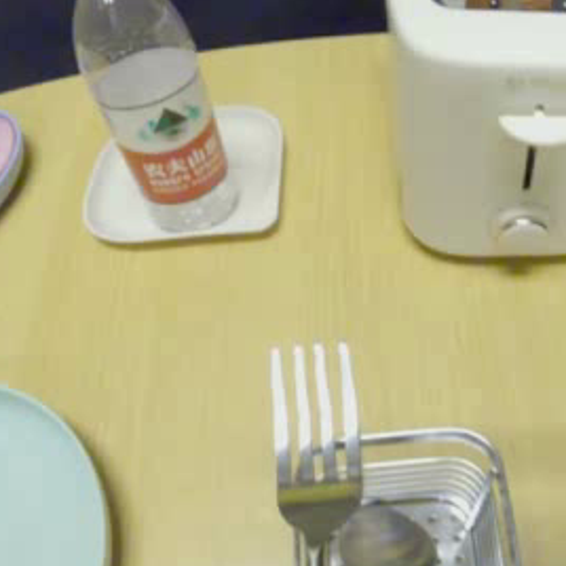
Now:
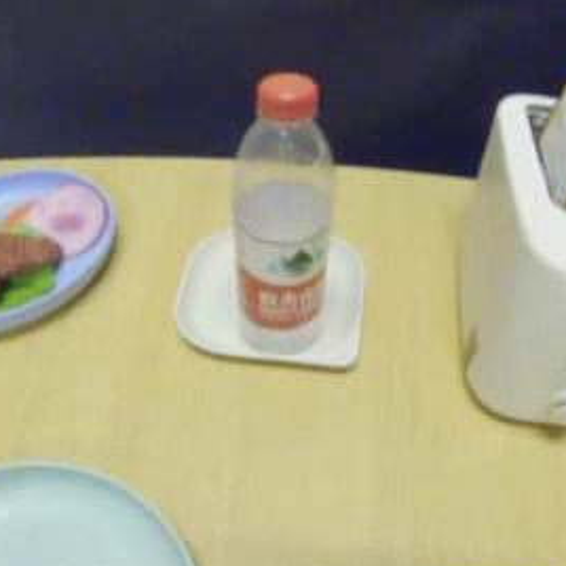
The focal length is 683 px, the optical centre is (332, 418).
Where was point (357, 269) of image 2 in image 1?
[274, 134]
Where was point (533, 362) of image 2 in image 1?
[458, 181]
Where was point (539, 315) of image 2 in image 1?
[444, 123]
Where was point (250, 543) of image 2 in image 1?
[172, 437]
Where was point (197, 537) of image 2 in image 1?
[116, 438]
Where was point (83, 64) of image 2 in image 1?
out of view
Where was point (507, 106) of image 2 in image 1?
out of view
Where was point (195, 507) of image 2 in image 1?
[113, 406]
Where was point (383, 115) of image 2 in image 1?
out of view
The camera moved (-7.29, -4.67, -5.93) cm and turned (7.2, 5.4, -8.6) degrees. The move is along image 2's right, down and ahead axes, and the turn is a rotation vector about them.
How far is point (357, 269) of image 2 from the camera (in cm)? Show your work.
Same point in image 1: (274, 134)
Lens distortion: too large to triangulate
Estimated depth ≈ 53.3 cm
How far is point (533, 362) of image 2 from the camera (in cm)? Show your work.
Same point in image 1: (458, 181)
Lens distortion: too large to triangulate
Estimated depth ≈ 40.8 cm
